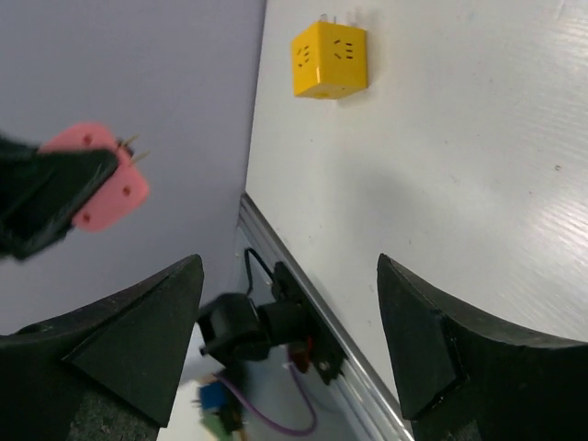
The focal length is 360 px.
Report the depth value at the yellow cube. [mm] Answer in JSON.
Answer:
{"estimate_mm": 349}
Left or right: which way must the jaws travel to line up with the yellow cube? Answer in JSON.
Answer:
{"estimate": "right"}
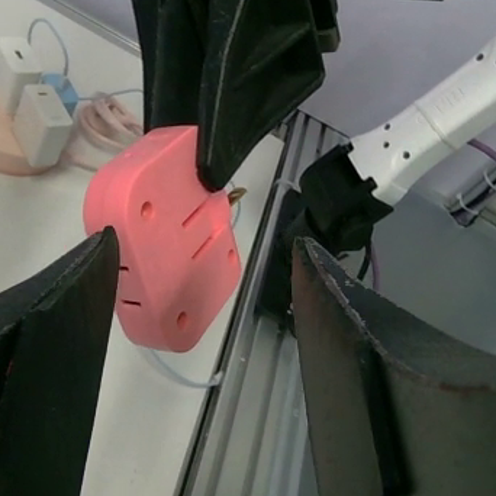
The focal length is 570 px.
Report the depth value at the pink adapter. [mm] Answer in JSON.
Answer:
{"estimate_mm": 179}
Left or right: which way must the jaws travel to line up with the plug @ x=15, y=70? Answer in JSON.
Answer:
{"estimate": "left"}
